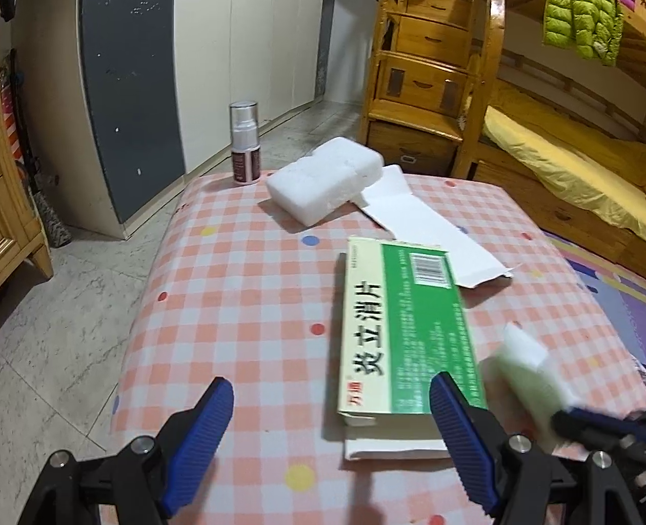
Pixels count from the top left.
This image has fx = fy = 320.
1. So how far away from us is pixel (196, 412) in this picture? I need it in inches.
Around 3.3 in.
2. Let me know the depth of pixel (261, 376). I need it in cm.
Around 17.6 cm.
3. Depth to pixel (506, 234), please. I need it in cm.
Around 32.3 cm.
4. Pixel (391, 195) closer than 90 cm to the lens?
Yes.
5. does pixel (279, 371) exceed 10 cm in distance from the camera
Yes.
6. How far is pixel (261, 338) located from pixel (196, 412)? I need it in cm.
Around 11.3 cm.
